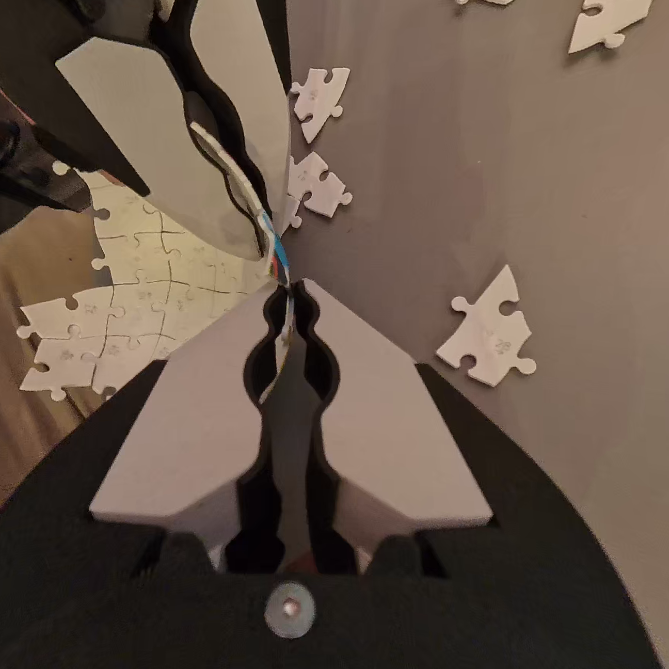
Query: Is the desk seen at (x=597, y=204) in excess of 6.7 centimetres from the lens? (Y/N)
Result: Y
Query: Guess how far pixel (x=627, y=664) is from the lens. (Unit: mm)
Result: 54 millimetres
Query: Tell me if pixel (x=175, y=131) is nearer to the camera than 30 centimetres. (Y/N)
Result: Y
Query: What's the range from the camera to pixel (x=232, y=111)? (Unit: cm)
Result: 13.3 centimetres
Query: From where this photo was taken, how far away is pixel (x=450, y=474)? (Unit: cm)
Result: 7.4 centimetres
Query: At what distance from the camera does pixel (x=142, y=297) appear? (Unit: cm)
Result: 19.0 centimetres
